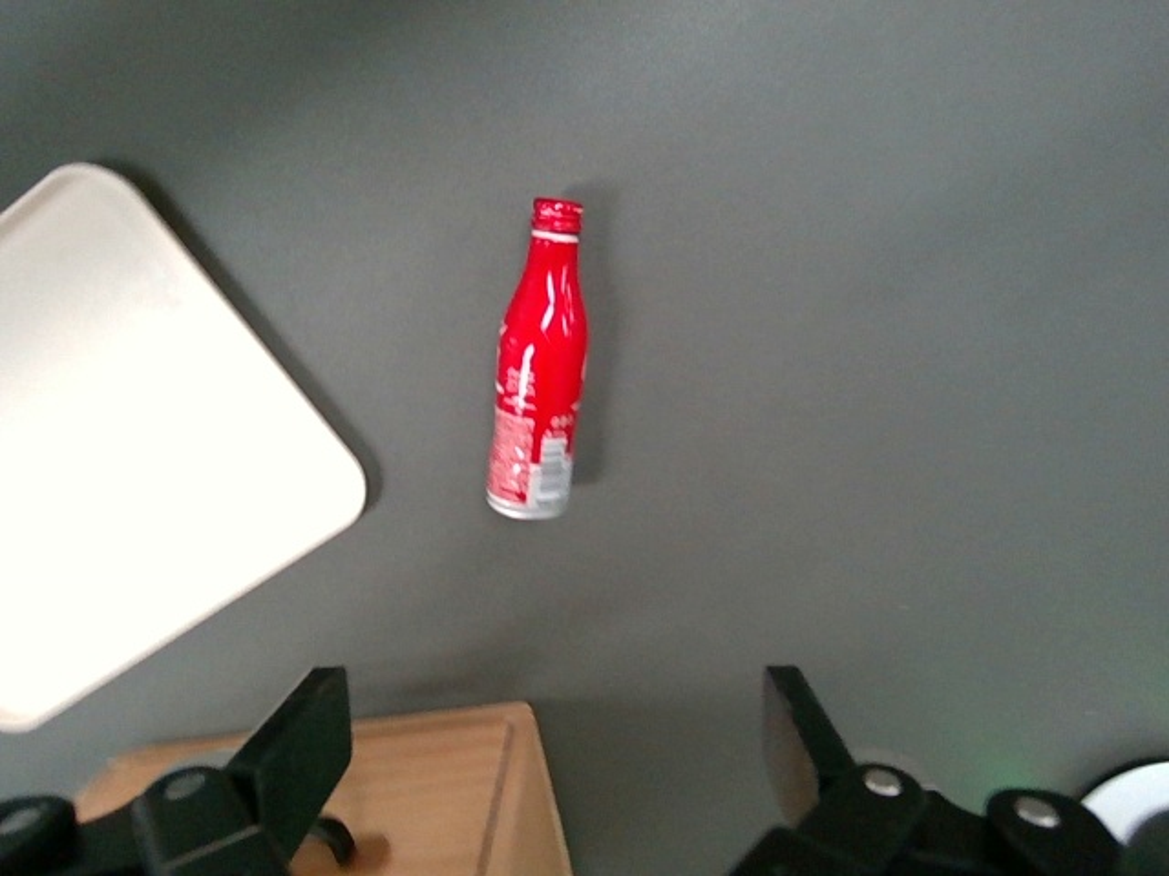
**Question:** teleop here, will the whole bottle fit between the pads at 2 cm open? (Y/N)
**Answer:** N

